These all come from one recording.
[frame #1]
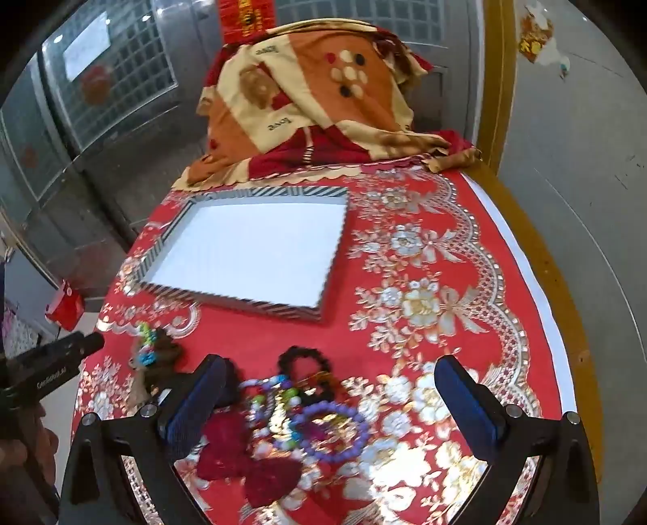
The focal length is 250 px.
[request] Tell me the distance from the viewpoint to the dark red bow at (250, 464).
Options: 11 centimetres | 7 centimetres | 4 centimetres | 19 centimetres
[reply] 19 centimetres
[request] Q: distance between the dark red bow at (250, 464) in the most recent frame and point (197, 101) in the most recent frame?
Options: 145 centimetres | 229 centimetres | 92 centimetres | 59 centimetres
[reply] 92 centimetres
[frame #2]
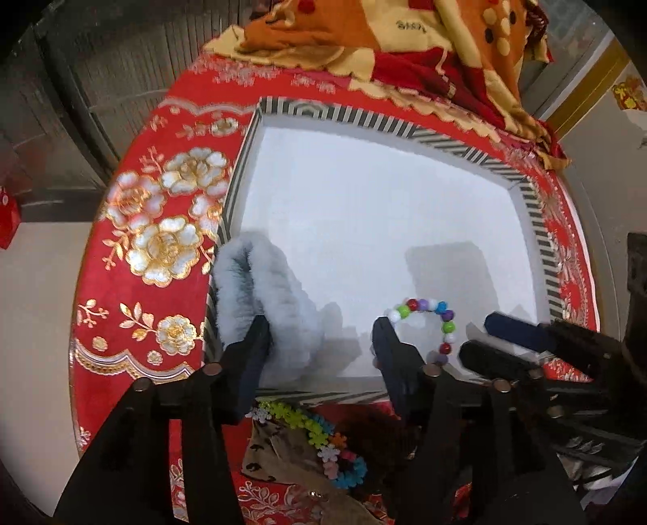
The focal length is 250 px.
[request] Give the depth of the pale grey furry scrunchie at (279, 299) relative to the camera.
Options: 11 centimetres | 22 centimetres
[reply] 11 centimetres
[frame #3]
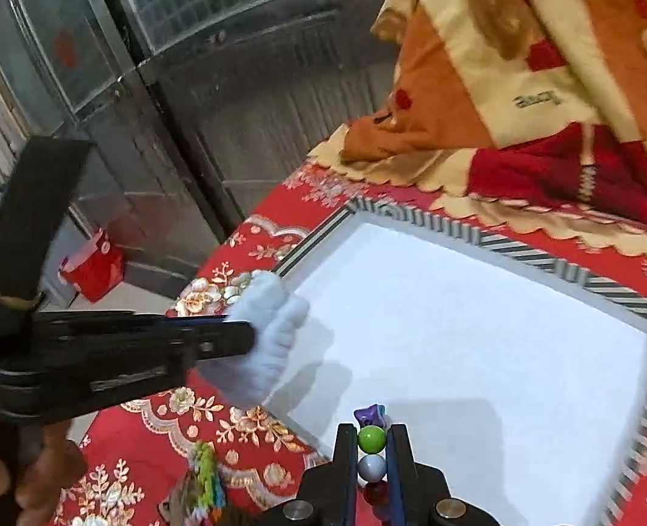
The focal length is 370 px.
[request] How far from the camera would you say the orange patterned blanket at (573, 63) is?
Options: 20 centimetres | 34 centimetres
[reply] 34 centimetres
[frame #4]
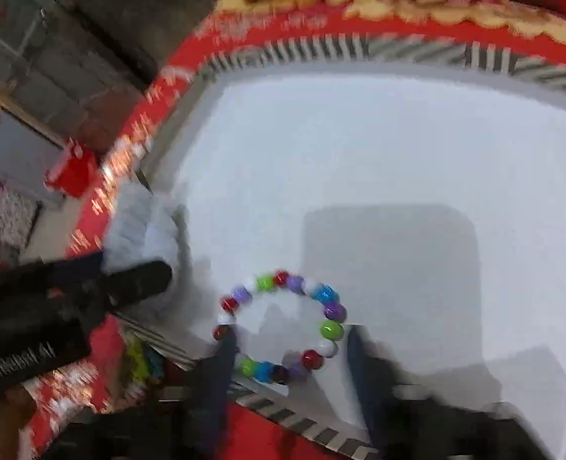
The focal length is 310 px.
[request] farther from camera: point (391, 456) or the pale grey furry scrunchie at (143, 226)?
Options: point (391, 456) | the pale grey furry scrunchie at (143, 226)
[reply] the pale grey furry scrunchie at (143, 226)
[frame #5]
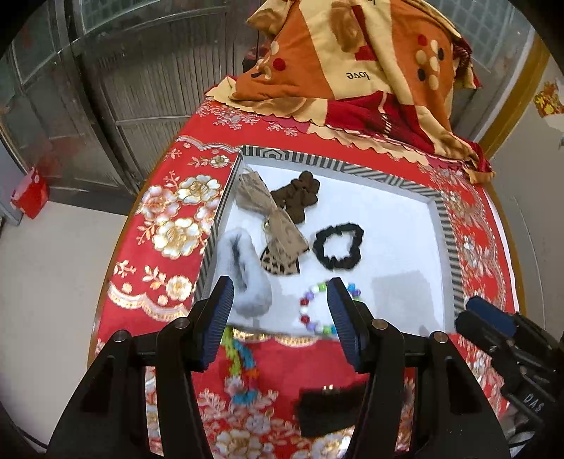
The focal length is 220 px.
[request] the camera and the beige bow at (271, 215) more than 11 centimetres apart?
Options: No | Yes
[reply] Yes
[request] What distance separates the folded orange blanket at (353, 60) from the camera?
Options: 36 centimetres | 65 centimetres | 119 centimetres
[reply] 36 centimetres
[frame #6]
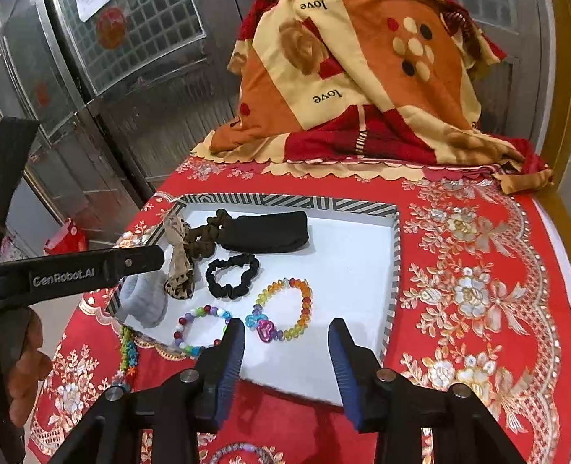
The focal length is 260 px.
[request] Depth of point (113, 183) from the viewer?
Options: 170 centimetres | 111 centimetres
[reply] 111 centimetres
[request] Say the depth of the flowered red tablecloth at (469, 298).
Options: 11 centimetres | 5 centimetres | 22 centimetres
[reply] 22 centimetres
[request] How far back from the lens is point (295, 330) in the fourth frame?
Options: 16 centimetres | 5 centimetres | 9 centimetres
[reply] 16 centimetres
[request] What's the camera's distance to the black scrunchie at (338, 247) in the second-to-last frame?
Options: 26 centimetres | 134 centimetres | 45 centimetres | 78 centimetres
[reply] 26 centimetres
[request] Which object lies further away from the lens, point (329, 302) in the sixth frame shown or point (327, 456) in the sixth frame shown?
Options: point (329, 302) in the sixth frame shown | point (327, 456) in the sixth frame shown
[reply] point (329, 302) in the sixth frame shown
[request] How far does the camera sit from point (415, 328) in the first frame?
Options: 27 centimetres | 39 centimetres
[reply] 27 centimetres
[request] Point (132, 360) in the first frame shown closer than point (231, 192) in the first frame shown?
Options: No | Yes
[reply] Yes
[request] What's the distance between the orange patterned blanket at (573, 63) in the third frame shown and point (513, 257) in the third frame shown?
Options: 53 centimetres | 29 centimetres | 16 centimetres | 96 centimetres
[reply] 29 centimetres
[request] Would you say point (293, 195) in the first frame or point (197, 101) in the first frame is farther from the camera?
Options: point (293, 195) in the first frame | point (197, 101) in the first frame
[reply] point (197, 101) in the first frame
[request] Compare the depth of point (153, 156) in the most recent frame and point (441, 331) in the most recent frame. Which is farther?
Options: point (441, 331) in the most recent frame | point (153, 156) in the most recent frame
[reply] point (153, 156) in the most recent frame
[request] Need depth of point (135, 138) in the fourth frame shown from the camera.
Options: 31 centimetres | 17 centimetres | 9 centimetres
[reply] 31 centimetres
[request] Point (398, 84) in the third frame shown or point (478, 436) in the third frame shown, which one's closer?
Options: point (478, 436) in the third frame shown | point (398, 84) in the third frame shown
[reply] point (478, 436) in the third frame shown
